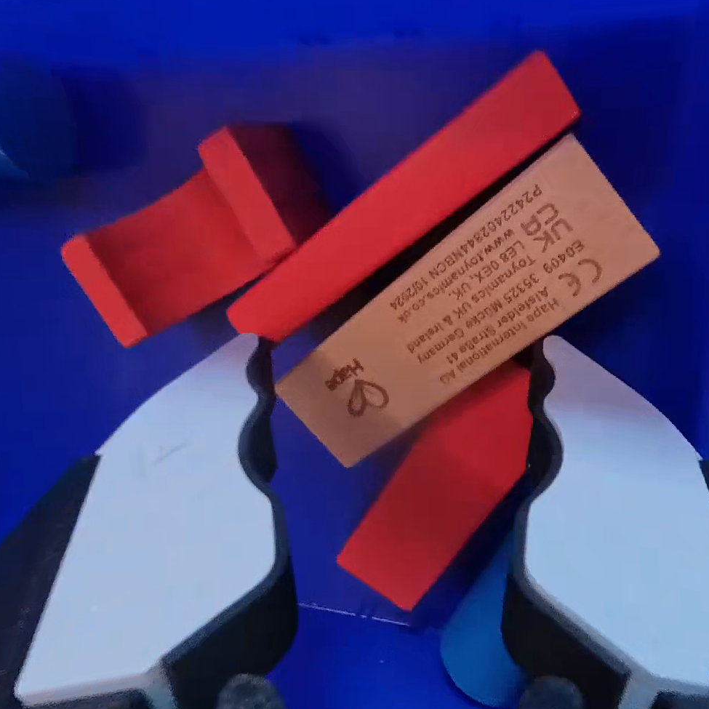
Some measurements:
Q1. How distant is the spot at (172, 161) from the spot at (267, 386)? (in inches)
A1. 3.7 in

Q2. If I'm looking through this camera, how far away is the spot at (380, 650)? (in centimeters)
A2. 19.9 cm

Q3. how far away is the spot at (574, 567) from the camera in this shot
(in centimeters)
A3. 7.0 cm

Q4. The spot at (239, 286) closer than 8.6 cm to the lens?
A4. no

